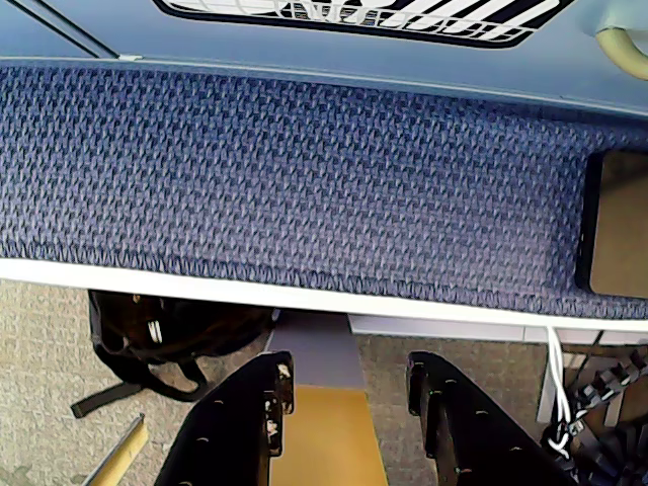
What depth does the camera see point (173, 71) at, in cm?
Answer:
31.9 cm.
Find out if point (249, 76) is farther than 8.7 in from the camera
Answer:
Yes.
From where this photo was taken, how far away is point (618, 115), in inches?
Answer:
12.9 in.
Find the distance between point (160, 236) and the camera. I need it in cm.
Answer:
33.3 cm.
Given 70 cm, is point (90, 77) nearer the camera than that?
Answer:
Yes.
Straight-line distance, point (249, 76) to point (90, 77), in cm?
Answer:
7.9 cm.
